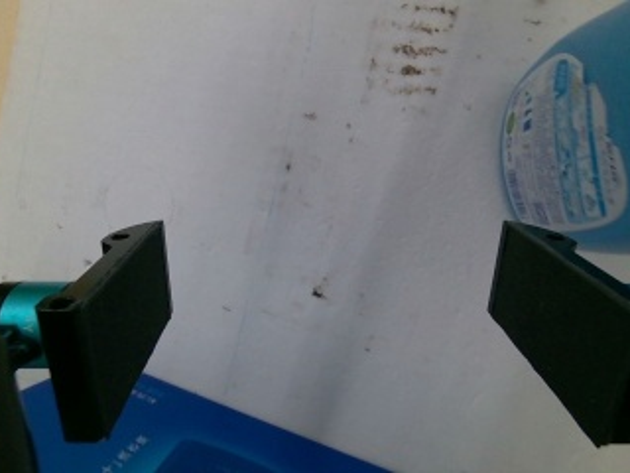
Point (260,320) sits 10.1in from the camera.
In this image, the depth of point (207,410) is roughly 9.9in.
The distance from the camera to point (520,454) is 9.3in.
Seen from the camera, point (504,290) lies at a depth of 4.3in.
